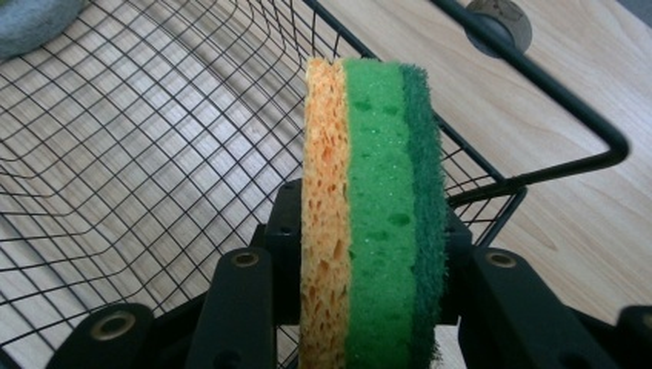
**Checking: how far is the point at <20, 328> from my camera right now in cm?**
It's 15.7 centimetres away.

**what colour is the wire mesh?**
black

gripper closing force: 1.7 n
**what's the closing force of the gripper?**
1.7 n

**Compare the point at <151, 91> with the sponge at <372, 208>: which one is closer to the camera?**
That's the sponge at <372, 208>.

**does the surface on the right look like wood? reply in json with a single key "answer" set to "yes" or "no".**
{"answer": "yes"}

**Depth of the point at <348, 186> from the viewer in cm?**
About 6.3 centimetres from the camera.

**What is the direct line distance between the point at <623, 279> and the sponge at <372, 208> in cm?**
roughly 22.0 centimetres

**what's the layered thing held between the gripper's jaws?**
a sponge

